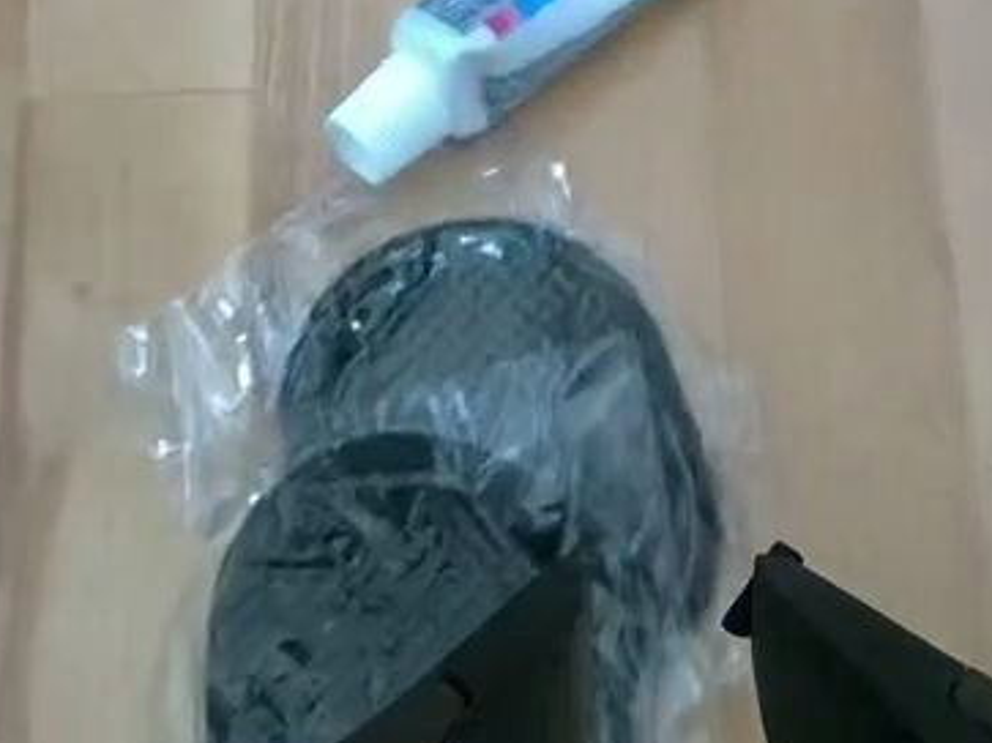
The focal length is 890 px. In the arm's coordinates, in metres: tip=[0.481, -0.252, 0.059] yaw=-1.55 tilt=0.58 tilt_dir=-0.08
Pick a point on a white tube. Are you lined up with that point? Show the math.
White tube: at (504, 25)
Where the gripper would land: (621, 601)
Offset right in the picture ~ -0.023 m
Offset up in the picture ~ 0.102 m
Picture right, in the arm's axes = (cos(yaw), sin(yaw)) = (cos(-1.55), sin(-1.55)) = (0.021, -1.000)
Picture up, in the arm's axes = (-sin(yaw), cos(yaw)) = (1.000, 0.021)
Move = offset right * picture right + offset up * picture up = -0.023 * (0.021, -1.000) + 0.102 * (1.000, 0.021) = (0.102, 0.025) m
New position = tip + move = (0.481, -0.252) + (0.102, 0.025) = (0.583, -0.227) m
Distance to move = sqrt(0.102**2 + 0.025**2) = 0.105 m
Lined up (within 0.02 m)? 0.105 >= 0.02, so no
